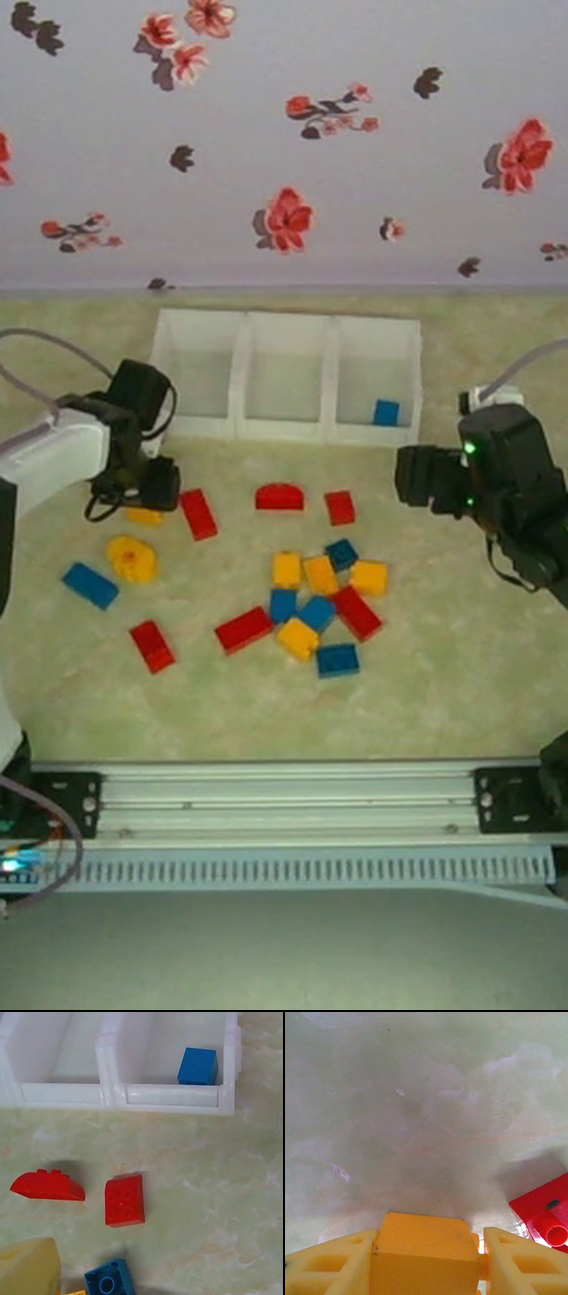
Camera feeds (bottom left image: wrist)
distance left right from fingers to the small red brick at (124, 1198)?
Left: 6.0 cm.
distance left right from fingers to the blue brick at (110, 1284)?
Left: 6.9 cm.
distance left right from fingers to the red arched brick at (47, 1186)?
Left: 13.5 cm.
